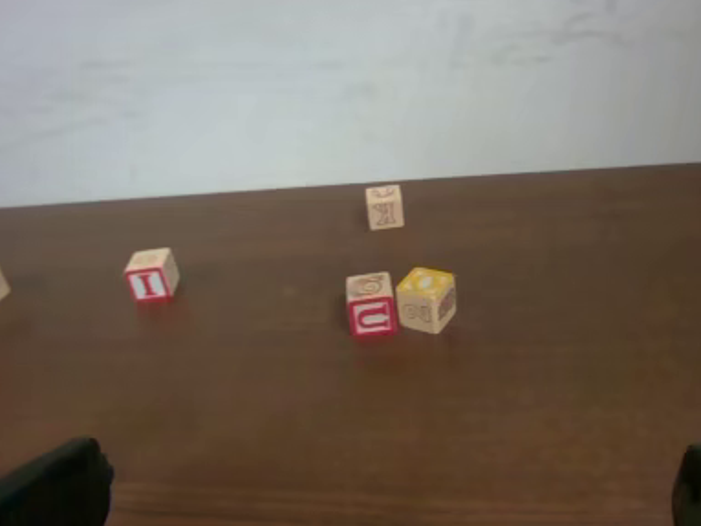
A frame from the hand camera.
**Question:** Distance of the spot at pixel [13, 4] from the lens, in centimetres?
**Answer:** ~58.4 centimetres

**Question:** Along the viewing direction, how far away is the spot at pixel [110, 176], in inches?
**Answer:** ~26.3 inches

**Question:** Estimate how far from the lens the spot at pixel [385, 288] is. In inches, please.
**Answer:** ~15.7 inches

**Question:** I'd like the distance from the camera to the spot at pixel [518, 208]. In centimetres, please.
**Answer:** ~53.8 centimetres

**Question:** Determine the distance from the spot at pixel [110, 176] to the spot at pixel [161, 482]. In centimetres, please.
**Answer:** ~43.9 centimetres

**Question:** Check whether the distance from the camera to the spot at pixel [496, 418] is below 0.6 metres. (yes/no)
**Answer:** Yes

